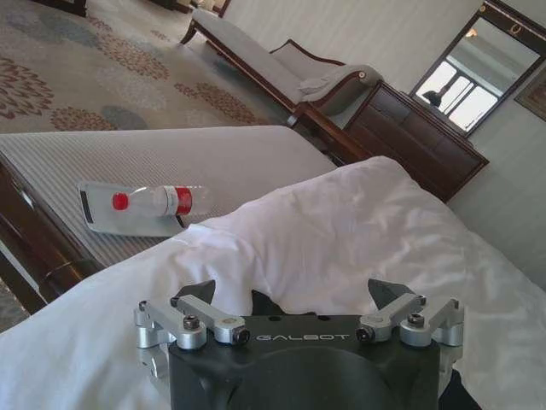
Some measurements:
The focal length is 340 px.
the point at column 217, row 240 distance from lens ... 0.44 m.
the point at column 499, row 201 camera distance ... 3.17 m.
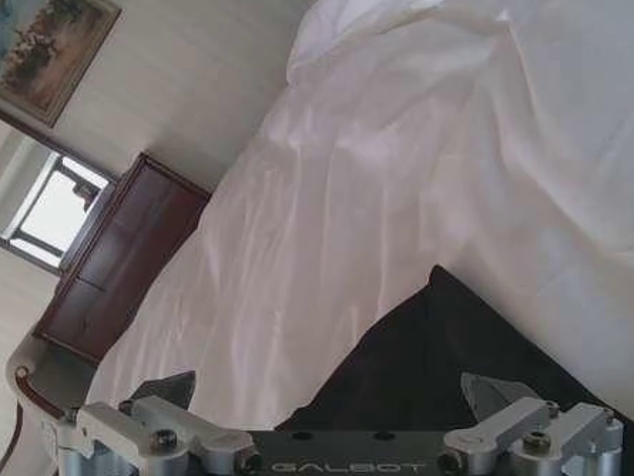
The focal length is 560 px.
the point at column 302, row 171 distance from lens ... 0.81 m.
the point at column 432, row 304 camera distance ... 0.37 m.
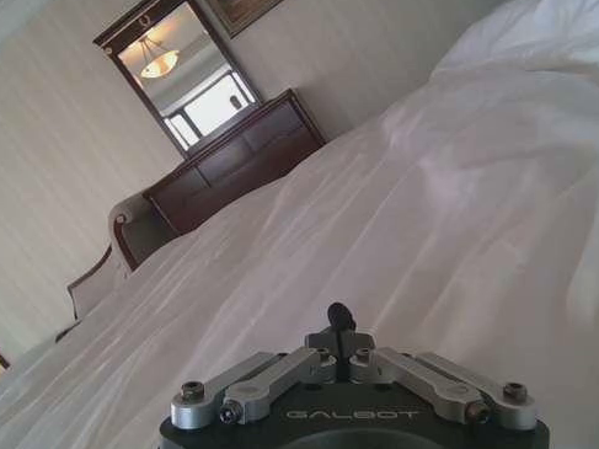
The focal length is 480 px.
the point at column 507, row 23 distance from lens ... 0.89 m.
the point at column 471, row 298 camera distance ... 0.28 m.
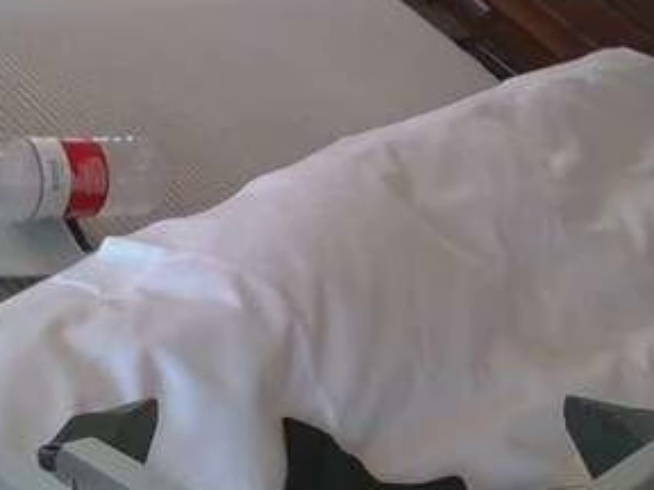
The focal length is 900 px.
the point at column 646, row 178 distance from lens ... 1.06 m.
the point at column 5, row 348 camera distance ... 0.33 m.
